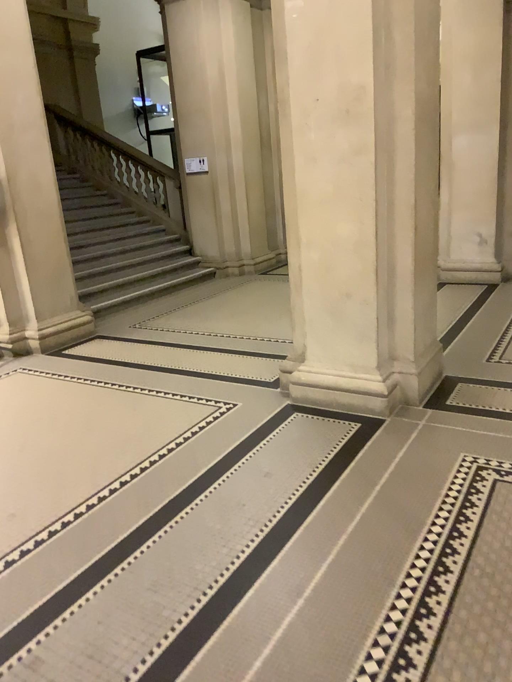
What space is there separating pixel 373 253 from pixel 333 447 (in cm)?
124

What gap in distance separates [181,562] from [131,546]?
284 mm

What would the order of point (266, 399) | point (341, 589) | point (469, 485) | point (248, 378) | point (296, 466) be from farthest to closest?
point (248, 378) > point (266, 399) > point (296, 466) > point (469, 485) > point (341, 589)

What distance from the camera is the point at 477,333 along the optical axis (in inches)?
192

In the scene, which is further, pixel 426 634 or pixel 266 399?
pixel 266 399

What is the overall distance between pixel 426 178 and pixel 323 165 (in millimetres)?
744

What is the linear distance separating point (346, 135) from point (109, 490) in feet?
7.96

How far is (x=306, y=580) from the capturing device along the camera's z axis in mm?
2244

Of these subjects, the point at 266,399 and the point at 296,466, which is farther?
the point at 266,399

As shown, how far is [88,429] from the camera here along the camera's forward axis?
3.81 m

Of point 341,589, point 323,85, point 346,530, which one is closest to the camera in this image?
point 341,589

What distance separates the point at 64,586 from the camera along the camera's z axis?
2.32m

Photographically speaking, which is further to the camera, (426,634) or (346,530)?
(346,530)

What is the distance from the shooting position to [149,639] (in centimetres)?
202

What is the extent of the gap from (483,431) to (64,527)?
7.75 ft

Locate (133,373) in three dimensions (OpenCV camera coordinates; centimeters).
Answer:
(-103, 33, 479)

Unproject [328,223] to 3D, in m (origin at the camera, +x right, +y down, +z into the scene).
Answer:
(0.46, -0.69, 3.54)

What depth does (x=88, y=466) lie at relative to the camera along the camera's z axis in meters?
3.31

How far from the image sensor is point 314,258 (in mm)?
3658

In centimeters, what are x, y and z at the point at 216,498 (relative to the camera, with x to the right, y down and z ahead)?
(-20, 84, 288)

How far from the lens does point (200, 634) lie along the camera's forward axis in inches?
79.8

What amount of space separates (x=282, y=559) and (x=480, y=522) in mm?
900

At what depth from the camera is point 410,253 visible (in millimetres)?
3666
